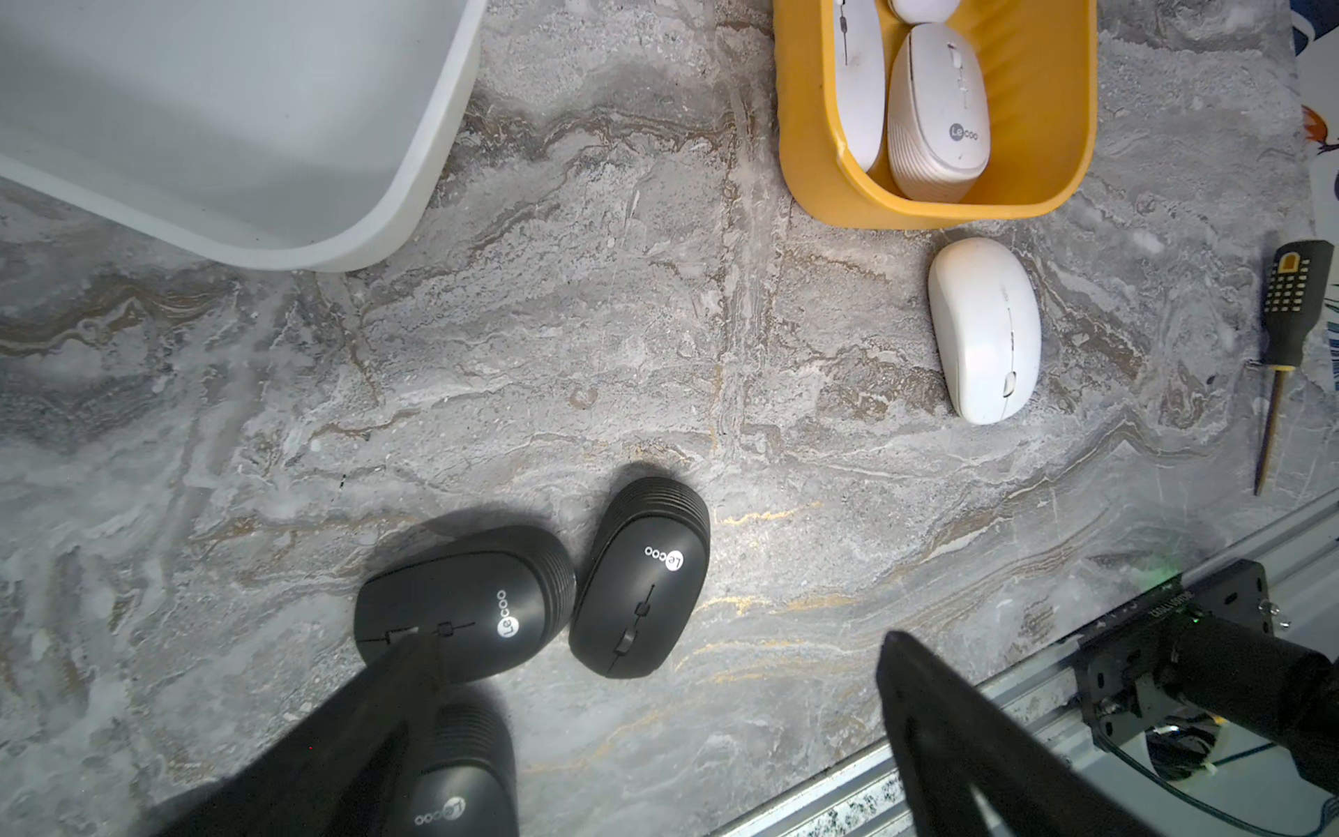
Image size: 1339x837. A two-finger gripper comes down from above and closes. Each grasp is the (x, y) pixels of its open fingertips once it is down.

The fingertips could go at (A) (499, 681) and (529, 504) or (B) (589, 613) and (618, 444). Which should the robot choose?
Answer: A

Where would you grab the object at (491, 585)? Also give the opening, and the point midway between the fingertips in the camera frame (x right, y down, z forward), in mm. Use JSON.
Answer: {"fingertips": [[523, 675], [556, 504]], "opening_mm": 82, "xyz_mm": [-61, 88, 235]}

